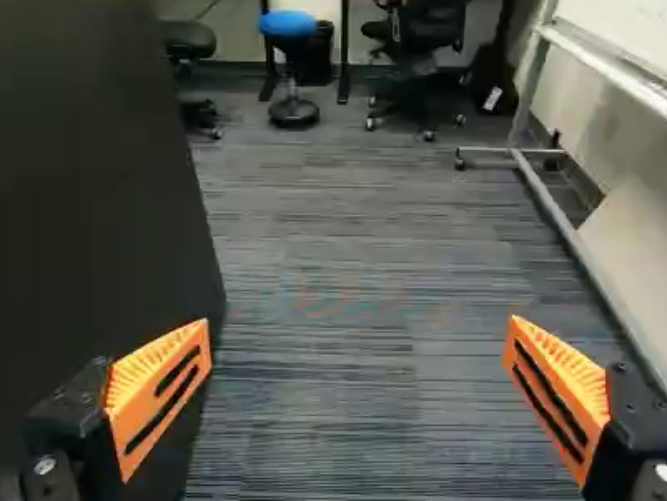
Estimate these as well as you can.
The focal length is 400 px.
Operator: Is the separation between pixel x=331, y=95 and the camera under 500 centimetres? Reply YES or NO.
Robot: YES.
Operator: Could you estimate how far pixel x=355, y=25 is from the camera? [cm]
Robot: ~291.3 centimetres.
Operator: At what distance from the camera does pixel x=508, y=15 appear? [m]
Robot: ~2.654 metres.
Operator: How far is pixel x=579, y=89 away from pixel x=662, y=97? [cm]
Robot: ~107.0 centimetres.
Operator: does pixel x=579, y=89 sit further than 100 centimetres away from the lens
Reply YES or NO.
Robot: YES.
